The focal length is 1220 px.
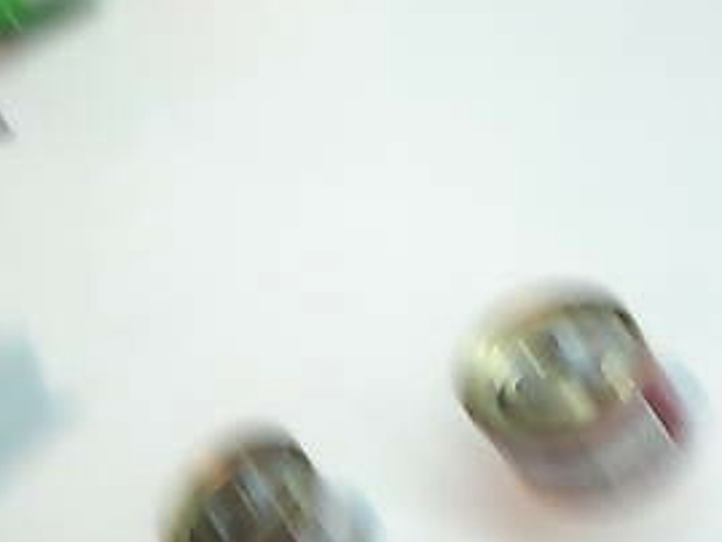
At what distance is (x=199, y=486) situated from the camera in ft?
1.31

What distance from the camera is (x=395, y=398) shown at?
0.44 m

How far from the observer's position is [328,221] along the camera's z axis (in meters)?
0.54

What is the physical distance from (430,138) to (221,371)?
139mm

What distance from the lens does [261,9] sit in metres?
0.73

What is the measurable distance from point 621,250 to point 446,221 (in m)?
0.08

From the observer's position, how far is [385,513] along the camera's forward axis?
404 millimetres

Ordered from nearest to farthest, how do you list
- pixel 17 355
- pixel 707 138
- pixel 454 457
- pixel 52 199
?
pixel 454 457
pixel 707 138
pixel 17 355
pixel 52 199

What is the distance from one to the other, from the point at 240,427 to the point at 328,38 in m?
0.27

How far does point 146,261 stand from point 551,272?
0.23 m

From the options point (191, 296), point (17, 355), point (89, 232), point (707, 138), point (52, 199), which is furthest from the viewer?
point (52, 199)

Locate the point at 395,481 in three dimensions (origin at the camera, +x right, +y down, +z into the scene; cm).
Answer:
(1.1, 6.8, 41.1)

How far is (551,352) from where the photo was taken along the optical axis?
36.4cm

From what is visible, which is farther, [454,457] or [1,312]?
[1,312]

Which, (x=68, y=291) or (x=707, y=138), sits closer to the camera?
(x=707, y=138)

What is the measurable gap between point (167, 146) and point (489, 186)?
0.24m

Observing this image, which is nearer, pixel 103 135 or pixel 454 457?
pixel 454 457

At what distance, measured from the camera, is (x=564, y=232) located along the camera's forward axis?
1.493 ft

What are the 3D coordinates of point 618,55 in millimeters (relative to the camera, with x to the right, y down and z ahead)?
(104, -89, 514)

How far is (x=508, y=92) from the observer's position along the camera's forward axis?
0.54 metres

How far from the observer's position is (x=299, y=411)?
458mm

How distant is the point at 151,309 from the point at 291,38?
202 millimetres

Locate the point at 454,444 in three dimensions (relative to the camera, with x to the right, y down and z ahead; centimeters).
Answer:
(3.0, 5.6, 41.0)
